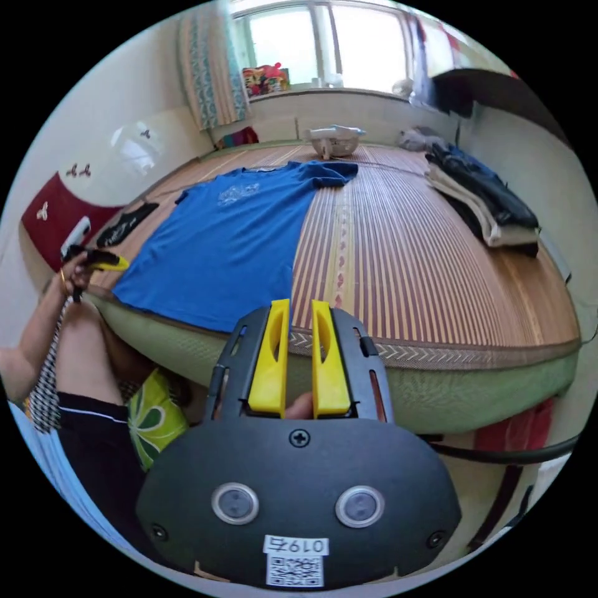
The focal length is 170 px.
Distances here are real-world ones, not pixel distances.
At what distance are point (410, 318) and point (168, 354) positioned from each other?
1.784 feet

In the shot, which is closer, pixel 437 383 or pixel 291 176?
pixel 437 383

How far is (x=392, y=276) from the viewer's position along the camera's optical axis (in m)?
0.331

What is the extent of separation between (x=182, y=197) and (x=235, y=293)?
774 mm

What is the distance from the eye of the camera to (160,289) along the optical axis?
1.304 feet

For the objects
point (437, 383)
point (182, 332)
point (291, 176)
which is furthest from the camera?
point (291, 176)

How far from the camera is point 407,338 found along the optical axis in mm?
259

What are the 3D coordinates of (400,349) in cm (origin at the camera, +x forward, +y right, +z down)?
(25.1, 15.8, 7.5)

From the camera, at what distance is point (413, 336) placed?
25.9cm

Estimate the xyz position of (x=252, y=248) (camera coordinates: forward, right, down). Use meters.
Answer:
(0.427, -0.129, -0.138)

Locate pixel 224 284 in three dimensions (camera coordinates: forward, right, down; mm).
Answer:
(373, -177, -39)

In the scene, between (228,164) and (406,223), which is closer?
(406,223)

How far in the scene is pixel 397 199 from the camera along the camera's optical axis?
511 millimetres

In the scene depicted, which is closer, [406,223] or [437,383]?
[437,383]

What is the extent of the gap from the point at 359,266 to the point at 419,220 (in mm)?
310

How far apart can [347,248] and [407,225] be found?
21.8cm

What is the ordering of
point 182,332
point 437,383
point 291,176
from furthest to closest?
point 291,176
point 182,332
point 437,383

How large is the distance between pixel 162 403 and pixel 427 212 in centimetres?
107.6

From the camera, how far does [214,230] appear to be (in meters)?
0.494

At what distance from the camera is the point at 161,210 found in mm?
792

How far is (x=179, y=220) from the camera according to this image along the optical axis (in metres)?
0.581

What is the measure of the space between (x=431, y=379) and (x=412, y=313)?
4.78 inches

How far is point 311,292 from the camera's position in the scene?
33.8cm
